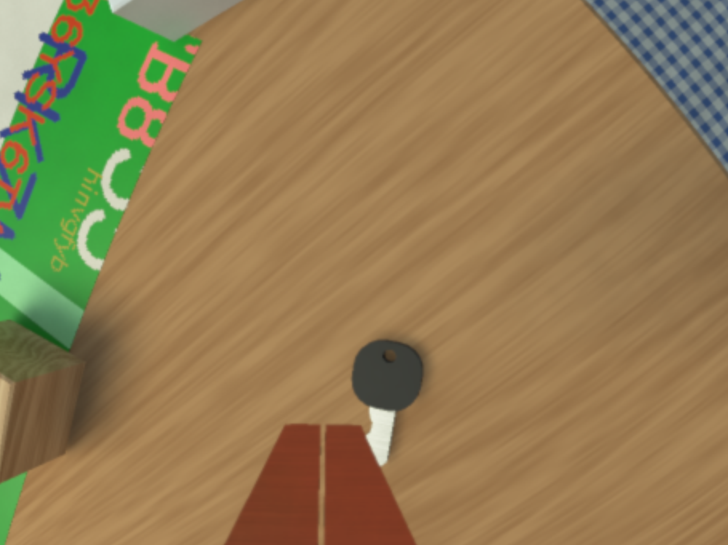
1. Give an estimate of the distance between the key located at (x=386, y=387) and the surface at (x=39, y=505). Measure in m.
0.157 m
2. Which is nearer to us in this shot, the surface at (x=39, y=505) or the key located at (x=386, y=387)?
The key located at (x=386, y=387)
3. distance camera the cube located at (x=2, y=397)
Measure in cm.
18.9 cm
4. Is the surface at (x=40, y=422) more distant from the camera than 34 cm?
Nope
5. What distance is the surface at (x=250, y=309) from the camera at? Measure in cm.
20.9 cm
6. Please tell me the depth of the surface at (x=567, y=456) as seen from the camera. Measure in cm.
18.8 cm
